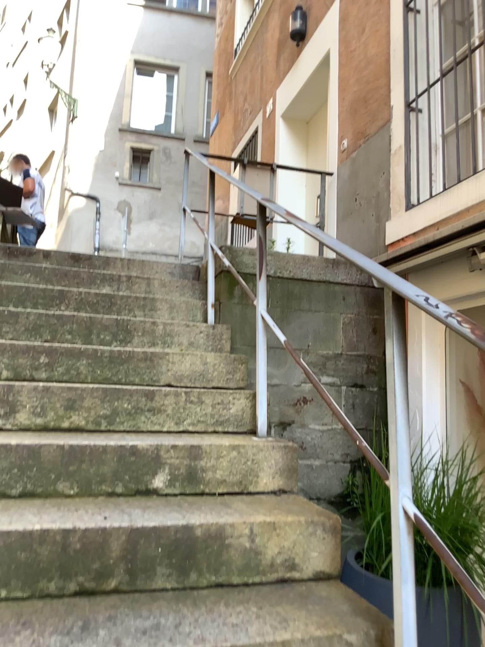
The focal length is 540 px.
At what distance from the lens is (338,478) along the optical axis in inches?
124

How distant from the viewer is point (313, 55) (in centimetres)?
489

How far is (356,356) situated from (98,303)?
1.57 m

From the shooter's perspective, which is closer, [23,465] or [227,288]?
[23,465]

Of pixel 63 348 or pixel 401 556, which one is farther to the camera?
pixel 63 348

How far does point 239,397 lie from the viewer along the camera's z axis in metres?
2.21

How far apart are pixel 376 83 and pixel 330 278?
149 centimetres

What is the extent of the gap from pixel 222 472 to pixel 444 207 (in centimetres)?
183

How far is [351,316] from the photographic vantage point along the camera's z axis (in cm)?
336

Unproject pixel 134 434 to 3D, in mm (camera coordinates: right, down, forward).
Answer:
(-369, 380, 1804)

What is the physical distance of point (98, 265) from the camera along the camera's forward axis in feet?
11.1

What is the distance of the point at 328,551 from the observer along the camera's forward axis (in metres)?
1.53

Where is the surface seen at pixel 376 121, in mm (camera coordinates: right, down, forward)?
(924, -1392, 3730)

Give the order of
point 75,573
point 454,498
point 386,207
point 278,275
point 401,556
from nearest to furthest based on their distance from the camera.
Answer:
1. point 401,556
2. point 75,573
3. point 454,498
4. point 278,275
5. point 386,207

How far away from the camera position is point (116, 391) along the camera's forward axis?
2070mm

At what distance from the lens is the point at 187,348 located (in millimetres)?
2607

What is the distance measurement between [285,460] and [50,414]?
85cm

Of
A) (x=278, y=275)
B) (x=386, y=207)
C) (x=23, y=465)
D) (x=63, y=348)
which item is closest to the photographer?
(x=23, y=465)

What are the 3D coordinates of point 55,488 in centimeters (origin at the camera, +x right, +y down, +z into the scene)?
(-57, 50, 162)

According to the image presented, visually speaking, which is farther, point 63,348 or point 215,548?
point 63,348

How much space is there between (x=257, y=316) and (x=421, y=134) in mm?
2068

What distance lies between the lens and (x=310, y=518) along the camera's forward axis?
1572 millimetres

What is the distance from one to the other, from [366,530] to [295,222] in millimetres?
1211
